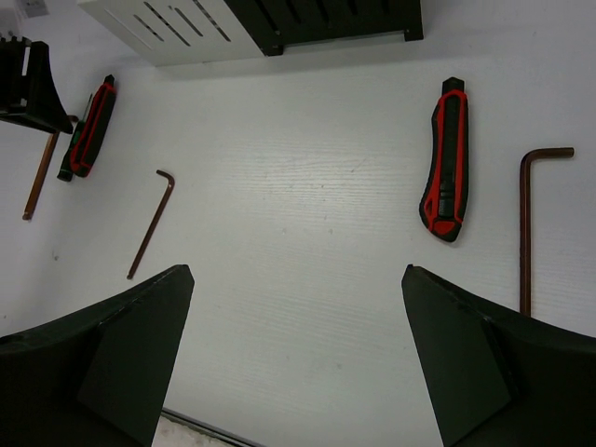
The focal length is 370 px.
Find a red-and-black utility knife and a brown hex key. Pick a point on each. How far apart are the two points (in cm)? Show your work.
Red-and-black utility knife: at (443, 202), depth ≈ 32.5 cm
Brown hex key: at (562, 153), depth ≈ 31.0 cm
Offset in the image plane ≈ 10.5 cm
Depth offset = 32.5 − 31.0 = 1.5 cm
Total distance = √(offset in the image plane² + depth offset²) = √(10.5² + 1.5²) = 10.6 cm
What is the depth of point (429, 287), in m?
0.117
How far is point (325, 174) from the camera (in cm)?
39.6
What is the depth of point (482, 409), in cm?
8.3
